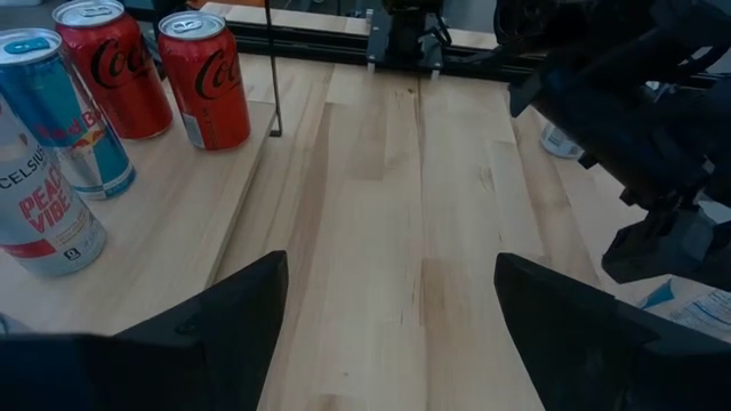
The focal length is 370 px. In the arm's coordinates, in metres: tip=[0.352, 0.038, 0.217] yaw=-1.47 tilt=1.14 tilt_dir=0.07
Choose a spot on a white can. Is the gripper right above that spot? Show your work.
White can: pixel (51, 232)
Going straight down, the gripper lands: below the image
Error right in the image ~ -0.226 m
Error up in the image ~ 0.105 m
Image right, in the arm's axes = (cos(yaw), sin(yaw)) = (cos(-1.47), sin(-1.47)) = (0.101, -0.995)
Image up, in the arm's axes = (-sin(yaw), cos(yaw)) = (0.995, 0.101)
Move = error right * image right + error up * image up = -0.226 * (0.101, -0.995) + 0.105 * (0.995, 0.101) = (0.082, 0.235) m
Target = tip + move = (0.352, 0.038) + (0.082, 0.235) = (0.434, 0.273) m
Length of the move = sqrt(0.082**2 + 0.235**2) = 0.249 m
Lined up (within 0.02 m)? 0.249 >= 0.02, so no
